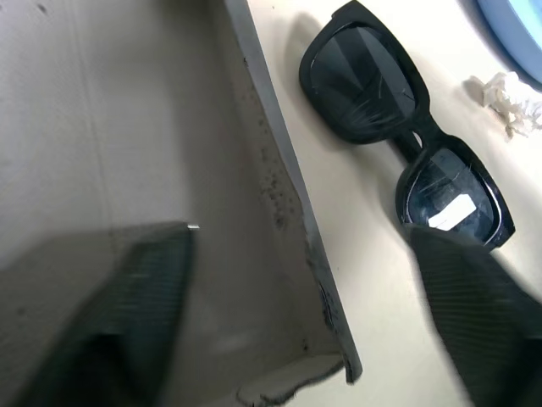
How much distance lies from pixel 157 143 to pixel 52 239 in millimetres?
42

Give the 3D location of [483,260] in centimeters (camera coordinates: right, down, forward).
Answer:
(4.7, 1.2, 7.3)

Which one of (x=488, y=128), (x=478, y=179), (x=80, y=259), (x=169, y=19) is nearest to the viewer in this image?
(x=80, y=259)

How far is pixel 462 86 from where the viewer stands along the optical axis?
9.24 inches

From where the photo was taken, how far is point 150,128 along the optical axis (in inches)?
4.35

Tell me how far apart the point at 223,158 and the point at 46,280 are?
2.45 inches

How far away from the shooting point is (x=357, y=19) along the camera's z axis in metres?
0.158

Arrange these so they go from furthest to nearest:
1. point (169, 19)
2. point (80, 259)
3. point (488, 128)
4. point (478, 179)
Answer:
point (488, 128) > point (478, 179) > point (169, 19) > point (80, 259)

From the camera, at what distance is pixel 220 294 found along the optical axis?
0.099 m

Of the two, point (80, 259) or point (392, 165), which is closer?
point (80, 259)

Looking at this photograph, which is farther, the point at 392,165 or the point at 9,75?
the point at 392,165

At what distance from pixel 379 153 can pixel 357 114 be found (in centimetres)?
3.1

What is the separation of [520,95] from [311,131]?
6.84 inches

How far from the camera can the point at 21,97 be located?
0.319 ft

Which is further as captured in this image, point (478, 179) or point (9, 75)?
point (478, 179)

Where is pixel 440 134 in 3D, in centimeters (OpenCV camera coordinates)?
(8.5, -3.6, 16.6)

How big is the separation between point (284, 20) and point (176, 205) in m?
0.120

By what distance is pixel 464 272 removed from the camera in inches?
2.91

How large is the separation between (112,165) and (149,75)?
38 mm

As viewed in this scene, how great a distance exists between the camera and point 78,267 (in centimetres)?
8.7

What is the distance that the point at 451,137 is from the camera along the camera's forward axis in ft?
0.551

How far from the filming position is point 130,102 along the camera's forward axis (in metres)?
0.111

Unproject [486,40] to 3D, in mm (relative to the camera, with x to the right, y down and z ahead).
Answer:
(180, -139, 276)
